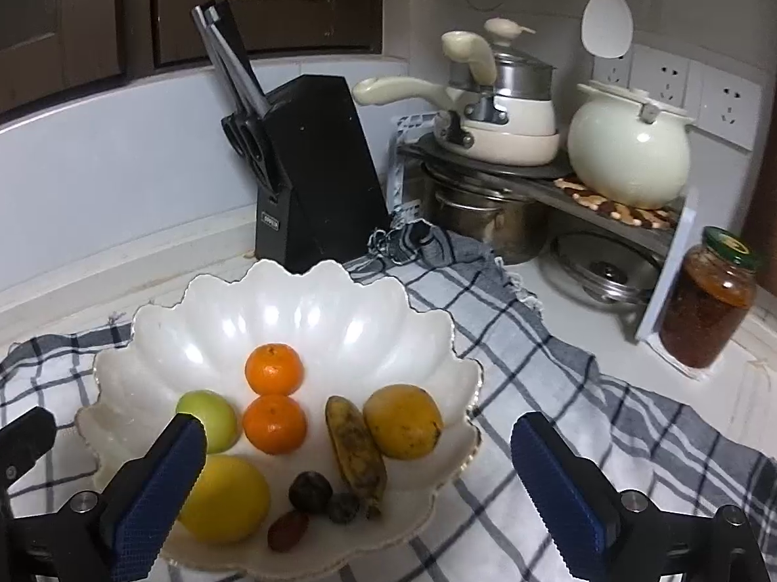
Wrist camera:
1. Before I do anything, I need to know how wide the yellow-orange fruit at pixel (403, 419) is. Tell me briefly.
Maybe 0.05 m.
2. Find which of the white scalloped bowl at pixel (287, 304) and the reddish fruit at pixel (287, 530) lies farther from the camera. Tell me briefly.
It would be the white scalloped bowl.
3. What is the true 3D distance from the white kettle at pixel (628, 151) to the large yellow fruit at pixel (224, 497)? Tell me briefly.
roughly 0.47 m
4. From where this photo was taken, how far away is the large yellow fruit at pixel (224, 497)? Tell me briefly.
Roughly 0.20 m from the viewpoint.
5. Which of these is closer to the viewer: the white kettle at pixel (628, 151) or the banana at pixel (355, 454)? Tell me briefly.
The banana is closest.
